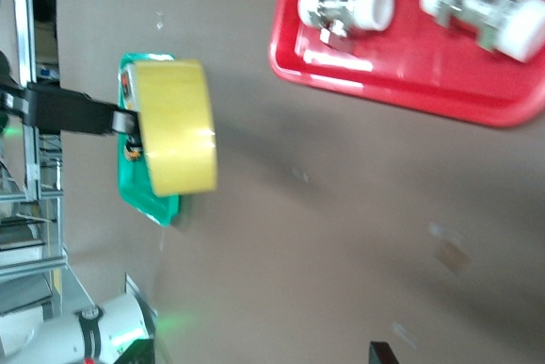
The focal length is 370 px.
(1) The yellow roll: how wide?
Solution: 57 millimeters.
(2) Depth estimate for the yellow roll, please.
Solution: 295 millimeters.
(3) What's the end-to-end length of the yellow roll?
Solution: 113 millimeters.
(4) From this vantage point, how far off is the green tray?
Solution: 865 millimeters.
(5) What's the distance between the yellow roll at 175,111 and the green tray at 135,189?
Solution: 633 millimeters.
